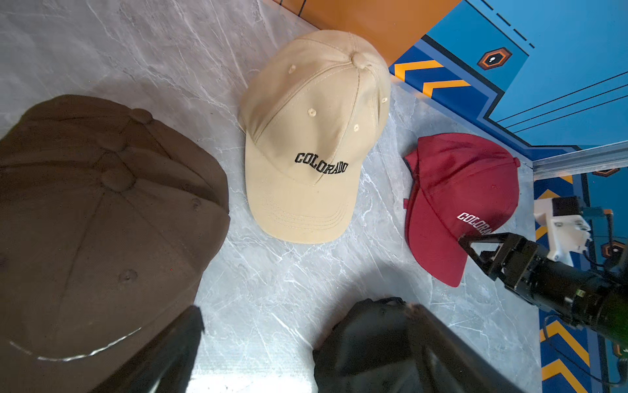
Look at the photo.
Question: The gripper must shift which way to line up with the brown cap near <114, 203>, left or right? Answer in JSON.
Answer: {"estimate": "left"}

Question: Along the approach vector, what's the offset from the TCP to the brown cap near <114, 203> (cm)? Roughly is fine. Answer in JSON.
Answer: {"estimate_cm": 6}

Question: How far forward must the end effector still travel before its fingertips draw even with the beige cap near <315, 101> (cm)? Roughly is fine. Answer in JSON.
Answer: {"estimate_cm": 18}

Question: What lateral offset do the fingertips have to make up to be aligned with the red cap near <463, 201> (cm)? Roughly is fine. Answer in JSON. Positive means left.
Answer: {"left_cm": -27}

Question: how far till the fingertips are even with the red cap near <463, 201>
Give it in cm. Roughly is fine. Answer in JSON.
Answer: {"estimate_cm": 27}

Question: Is the gripper's aim off the beige cap near <315, 101> by no more than 4 centimeters? Answer in JSON.
Answer: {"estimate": false}

